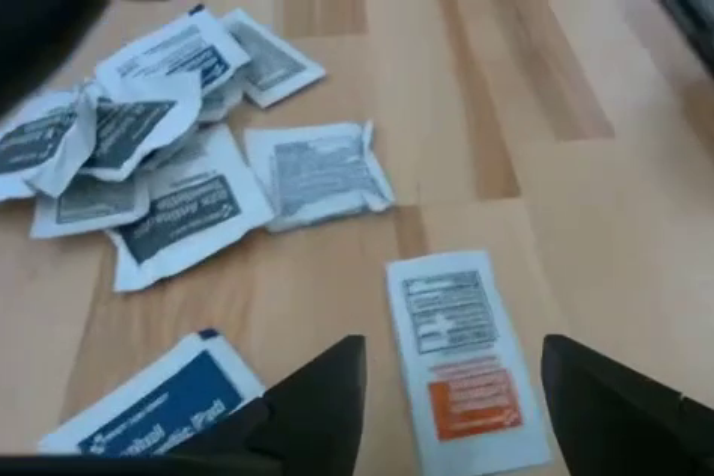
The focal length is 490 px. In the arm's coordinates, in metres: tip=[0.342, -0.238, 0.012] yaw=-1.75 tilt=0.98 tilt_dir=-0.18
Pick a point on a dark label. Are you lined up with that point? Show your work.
Dark label: at (190, 210)
Going straight down, the gripper lands at: (452, 394)
Error right in the picture ≈ -0.079 m
Error up in the picture ≈ 0.057 m
Picture right, in the arm's axes = (cos(yaw), sin(yaw)) = (cos(-1.75), sin(-1.75)) = (-0.178, -0.984)
Picture up, in the arm's axes = (-sin(yaw), cos(yaw)) = (0.984, -0.178)
Move = error right × picture right + error up × picture up = -0.079 × (-0.178, -0.984) + 0.057 × (0.984, -0.178) = (0.070, 0.068) m
Target = tip + move = (0.342, -0.238) + (0.070, 0.068) = (0.412, -0.170) m
Length of the move = √(0.070² + 0.068²) = 0.098 m
Lined up (within 0.02 m)? 0.098 ≥ 0.02, so no
